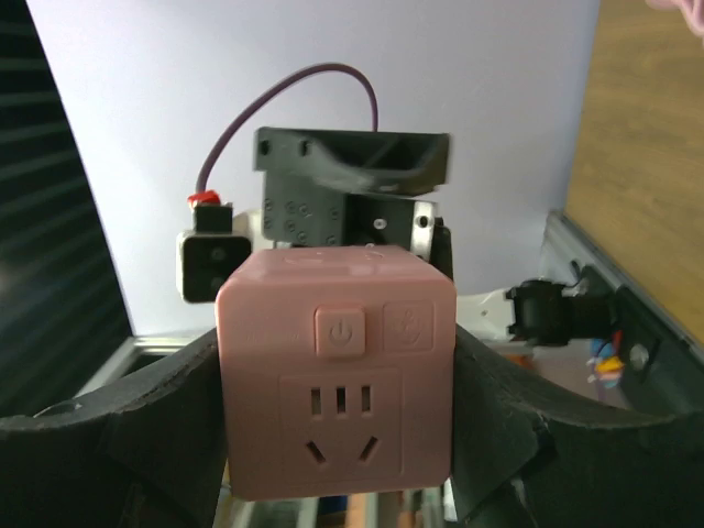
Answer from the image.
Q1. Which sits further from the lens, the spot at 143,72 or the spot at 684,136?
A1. The spot at 143,72

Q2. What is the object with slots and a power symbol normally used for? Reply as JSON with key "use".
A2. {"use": "supplying power to plugged-in electrical devices"}

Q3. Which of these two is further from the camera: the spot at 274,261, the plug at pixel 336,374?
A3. The spot at 274,261

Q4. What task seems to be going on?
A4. A gripper holding and moving a power socket

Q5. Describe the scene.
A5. A pink cube-shaped power socket is held between two dark gripper fingers, close to the camera. Behind it are dark mechanical parts with a curved purple cable, against a pale surface. A wood-look surface is on the right, and a dark ridged area is on the left.

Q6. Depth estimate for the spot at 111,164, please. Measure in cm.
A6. 80.6 centimeters

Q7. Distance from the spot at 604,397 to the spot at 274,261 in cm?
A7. 63.8 centimeters

